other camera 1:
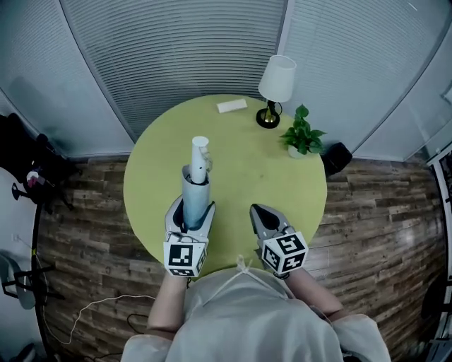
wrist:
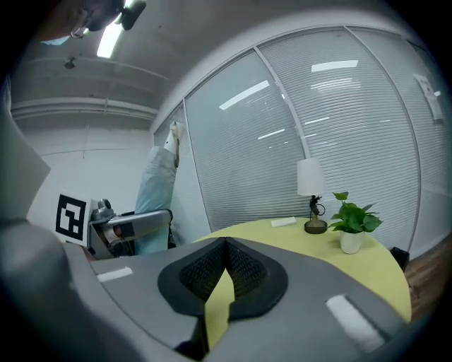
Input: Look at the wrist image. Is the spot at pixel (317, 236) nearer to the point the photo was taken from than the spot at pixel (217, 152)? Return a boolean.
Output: true
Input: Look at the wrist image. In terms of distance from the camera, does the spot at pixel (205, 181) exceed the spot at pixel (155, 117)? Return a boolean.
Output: false
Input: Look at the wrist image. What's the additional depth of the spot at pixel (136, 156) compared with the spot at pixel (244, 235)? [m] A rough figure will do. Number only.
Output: 1.08
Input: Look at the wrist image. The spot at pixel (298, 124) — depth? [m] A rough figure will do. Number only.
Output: 0.61
